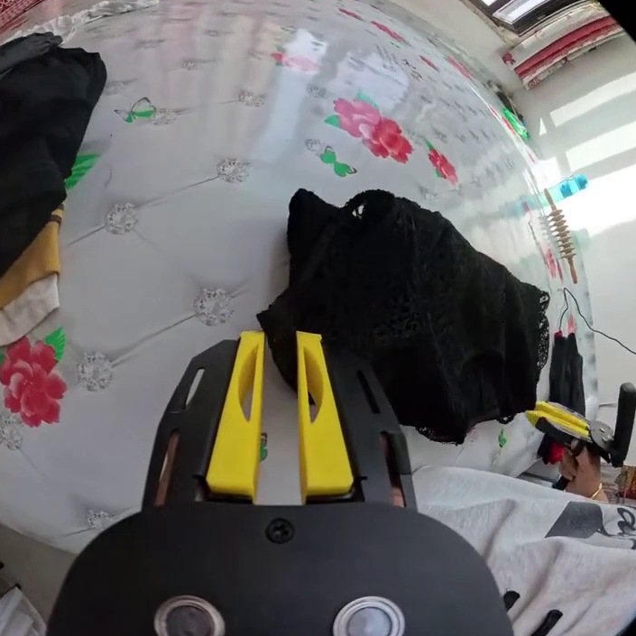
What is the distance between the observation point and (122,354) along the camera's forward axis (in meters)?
0.160

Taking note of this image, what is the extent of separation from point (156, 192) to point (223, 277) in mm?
106

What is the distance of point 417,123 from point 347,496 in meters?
0.573

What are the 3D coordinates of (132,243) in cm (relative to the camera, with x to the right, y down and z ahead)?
(-15.5, -6.7, 17.3)

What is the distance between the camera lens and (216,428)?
0.069 m

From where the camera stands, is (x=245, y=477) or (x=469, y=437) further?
(x=469, y=437)

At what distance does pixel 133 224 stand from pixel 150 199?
0.028 m

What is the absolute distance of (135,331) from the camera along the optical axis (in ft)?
0.549

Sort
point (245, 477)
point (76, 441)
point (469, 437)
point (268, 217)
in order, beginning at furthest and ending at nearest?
point (469, 437) > point (268, 217) > point (76, 441) > point (245, 477)

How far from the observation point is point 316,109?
0.286m

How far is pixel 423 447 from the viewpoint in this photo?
0.904 ft

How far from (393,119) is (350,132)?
135 millimetres

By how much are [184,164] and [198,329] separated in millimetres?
165

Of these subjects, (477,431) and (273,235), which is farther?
(477,431)

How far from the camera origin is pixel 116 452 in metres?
0.144

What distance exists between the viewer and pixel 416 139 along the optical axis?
1.231 ft

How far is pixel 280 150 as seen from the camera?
9.82 inches

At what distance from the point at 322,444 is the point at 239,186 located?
239 mm

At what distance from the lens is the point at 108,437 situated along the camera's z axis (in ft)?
0.469

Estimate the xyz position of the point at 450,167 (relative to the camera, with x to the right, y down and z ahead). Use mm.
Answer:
(260, -287, 407)

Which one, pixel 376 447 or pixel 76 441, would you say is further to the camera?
pixel 76 441

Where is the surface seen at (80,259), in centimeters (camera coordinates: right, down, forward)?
(-19.8, -5.5, 15.1)

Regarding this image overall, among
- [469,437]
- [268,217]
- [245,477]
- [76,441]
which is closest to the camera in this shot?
[245,477]
